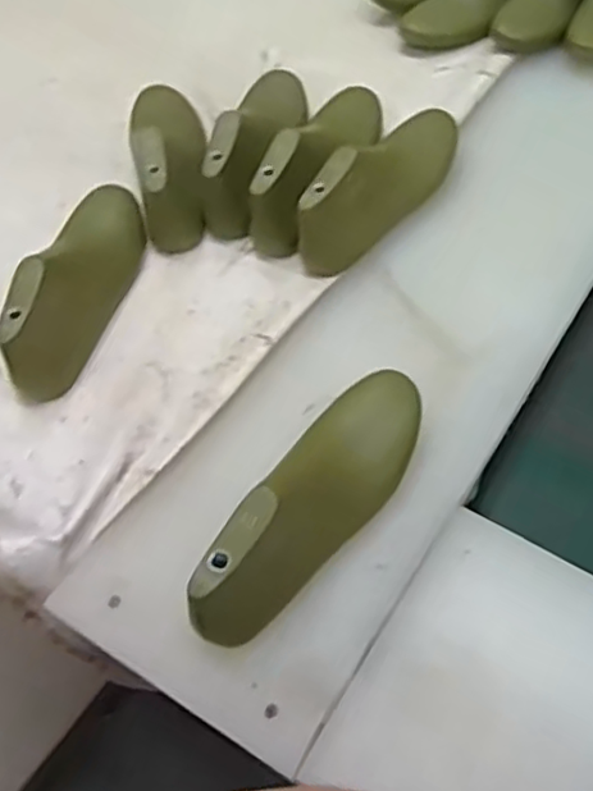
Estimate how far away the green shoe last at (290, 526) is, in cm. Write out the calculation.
Endpoints: (417, 388), (195, 631)
True size ≈ 26.2 cm
Size in pixels = sqrt((417 - 195)^2 + (631 - 388)^2) = 329 px
Focal length ≈ 760 px
Depth = focal length * true size / size in pixels = 760 * 26.2 / 329 = 60.5 cm
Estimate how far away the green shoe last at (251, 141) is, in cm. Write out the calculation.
Endpoints: (291, 73), (208, 232)
True size ≈ 20.8 cm
Size in pixels = sqrt((291 - 208)^2 + (232 - 73)^2) = 179 px
Depth = focal length * true size / size in pixels = 760 * 20.8 / 179 = 88.3 cm
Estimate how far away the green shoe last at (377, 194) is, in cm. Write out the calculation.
Endpoints: (299, 256), (455, 120)
True size ≈ 22.4 cm
Size in pixels = sqrt((455 - 299)^2 + (256 - 120)^2) = 207 px
Depth = focal length * true size / size in pixels = 760 * 22.4 / 207 = 82.2 cm
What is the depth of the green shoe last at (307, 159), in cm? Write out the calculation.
Endpoints: (368, 89), (252, 244)
True size ≈ 21.8 cm
Size in pixels = sqrt((368 - 252)^2 + (244 - 89)^2) = 194 px
Depth = focal length * true size / size in pixels = 760 * 21.8 / 194 = 85.4 cm
